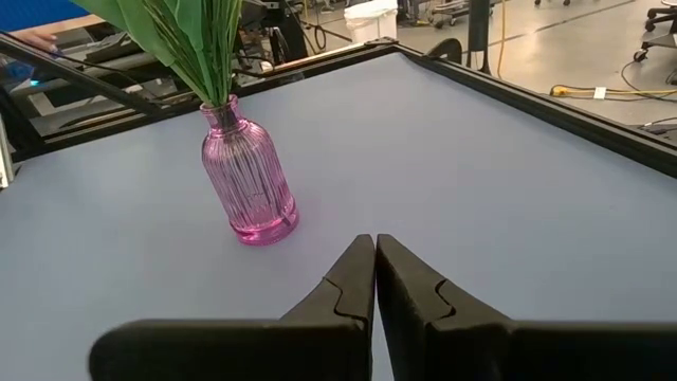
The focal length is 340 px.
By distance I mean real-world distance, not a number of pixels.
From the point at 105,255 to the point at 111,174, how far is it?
20.9cm

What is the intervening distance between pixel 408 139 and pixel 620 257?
24.5 cm

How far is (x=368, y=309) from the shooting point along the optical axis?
0.063 m

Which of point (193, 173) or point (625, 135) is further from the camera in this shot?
point (193, 173)

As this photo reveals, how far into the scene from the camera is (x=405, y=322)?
0.071 meters

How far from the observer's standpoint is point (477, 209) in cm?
29.9

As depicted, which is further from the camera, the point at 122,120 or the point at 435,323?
the point at 122,120

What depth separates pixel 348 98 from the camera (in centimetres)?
56.6

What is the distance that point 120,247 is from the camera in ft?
1.150

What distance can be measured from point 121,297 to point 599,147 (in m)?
0.468

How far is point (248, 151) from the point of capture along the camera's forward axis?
0.909ft

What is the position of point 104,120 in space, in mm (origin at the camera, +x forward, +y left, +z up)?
(682, 481, 146)

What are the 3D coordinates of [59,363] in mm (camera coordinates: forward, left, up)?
(248, 208, -125)

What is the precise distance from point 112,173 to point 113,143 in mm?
135

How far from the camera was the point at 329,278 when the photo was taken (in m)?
0.074

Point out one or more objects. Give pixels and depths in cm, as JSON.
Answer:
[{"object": "pink vase", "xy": [249, 184], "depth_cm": 28.5}]

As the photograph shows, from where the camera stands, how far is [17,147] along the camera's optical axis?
0.601 meters

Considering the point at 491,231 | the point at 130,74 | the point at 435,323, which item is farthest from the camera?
the point at 130,74
